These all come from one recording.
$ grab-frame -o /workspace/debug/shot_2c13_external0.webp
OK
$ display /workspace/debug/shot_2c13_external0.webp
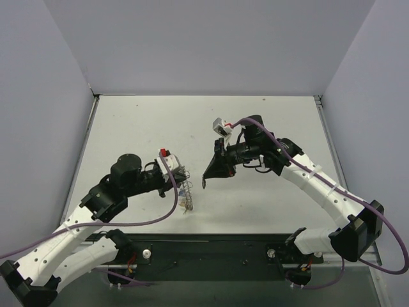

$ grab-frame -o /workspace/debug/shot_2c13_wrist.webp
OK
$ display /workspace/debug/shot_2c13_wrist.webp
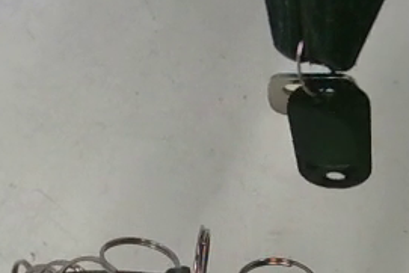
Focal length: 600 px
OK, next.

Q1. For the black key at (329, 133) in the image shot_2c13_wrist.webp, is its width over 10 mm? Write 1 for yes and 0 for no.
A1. 1

